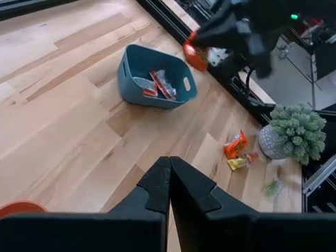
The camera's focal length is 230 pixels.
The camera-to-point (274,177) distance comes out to 59 centimeters.
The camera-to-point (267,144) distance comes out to 59 centimeters.
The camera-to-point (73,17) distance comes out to 45 centimeters.
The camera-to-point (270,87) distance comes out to 337 centimeters.
